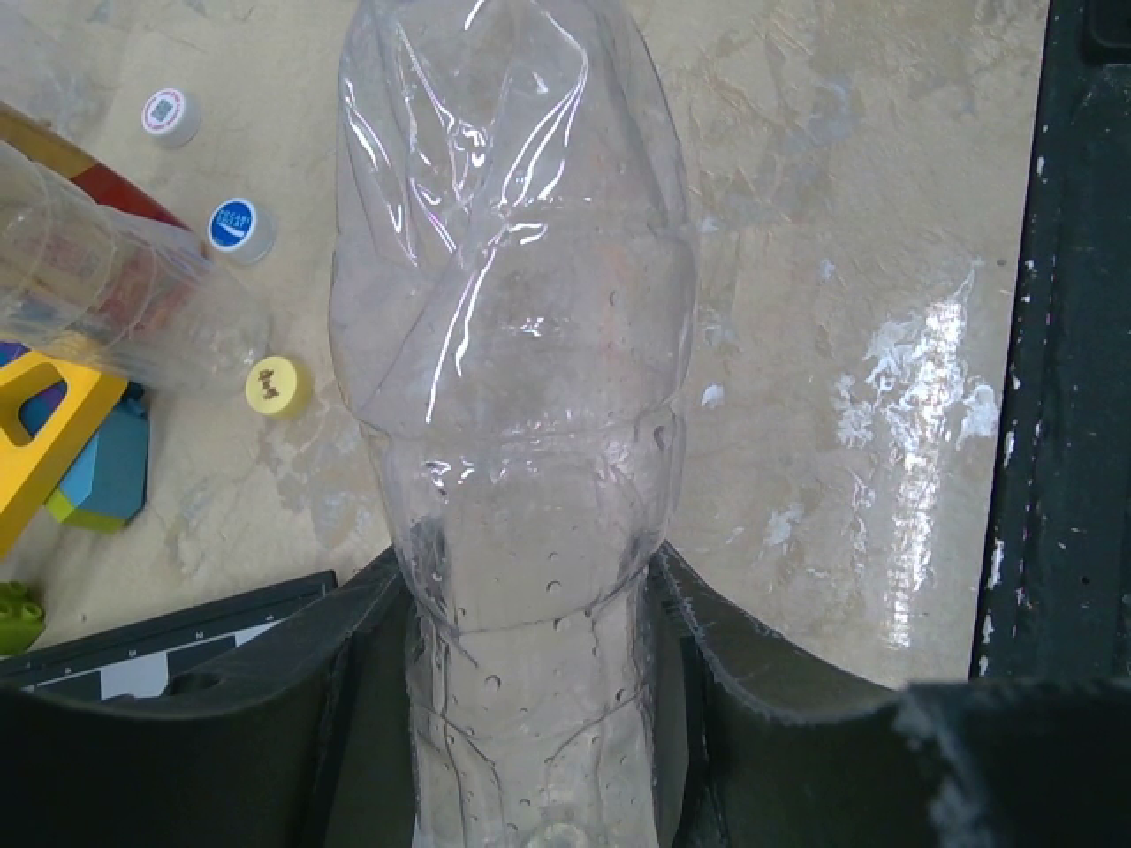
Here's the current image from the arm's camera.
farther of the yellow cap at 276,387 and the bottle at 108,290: yellow cap
